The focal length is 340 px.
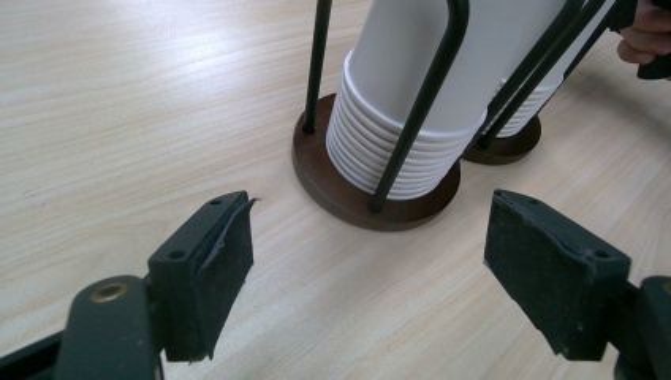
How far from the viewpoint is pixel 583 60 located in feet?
1.215

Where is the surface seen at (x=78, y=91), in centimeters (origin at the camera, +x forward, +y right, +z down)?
(20.9, -15.8, -6.1)

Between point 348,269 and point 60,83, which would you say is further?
point 60,83

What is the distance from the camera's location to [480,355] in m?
0.165

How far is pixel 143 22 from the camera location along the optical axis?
26.0 centimetres

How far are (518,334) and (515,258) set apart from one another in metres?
0.114

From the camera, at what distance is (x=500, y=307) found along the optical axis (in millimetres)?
181

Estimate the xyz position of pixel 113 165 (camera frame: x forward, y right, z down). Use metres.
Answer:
(0.184, -0.120, -0.013)

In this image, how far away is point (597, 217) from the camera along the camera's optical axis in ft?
0.772

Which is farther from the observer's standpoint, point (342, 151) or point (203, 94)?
point (203, 94)

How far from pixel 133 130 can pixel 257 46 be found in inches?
4.69

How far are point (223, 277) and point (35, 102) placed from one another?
204 mm

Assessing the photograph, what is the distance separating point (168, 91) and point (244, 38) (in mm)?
83

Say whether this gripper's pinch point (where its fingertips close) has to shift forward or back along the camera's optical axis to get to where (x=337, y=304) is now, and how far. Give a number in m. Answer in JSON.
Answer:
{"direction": "forward", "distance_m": 0.052}

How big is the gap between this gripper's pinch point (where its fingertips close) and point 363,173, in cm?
7.2

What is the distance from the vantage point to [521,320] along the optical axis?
0.589 feet

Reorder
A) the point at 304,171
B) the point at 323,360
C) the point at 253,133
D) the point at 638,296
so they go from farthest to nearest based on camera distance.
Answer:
the point at 253,133 → the point at 304,171 → the point at 323,360 → the point at 638,296

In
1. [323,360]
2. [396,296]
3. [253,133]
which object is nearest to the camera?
[323,360]

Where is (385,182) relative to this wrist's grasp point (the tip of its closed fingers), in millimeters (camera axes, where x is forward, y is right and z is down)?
(54, 14, -11)

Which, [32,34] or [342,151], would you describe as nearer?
[342,151]

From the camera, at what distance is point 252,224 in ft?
0.595

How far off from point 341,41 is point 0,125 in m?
0.237

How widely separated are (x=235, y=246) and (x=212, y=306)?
17mm

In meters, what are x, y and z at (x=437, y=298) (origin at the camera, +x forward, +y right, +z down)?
(0.178, 0.053, 0.056)

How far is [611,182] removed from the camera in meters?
0.260

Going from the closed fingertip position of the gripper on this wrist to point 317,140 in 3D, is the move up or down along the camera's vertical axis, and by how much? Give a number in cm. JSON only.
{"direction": "up", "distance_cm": 3.8}

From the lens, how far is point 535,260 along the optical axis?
0.079m
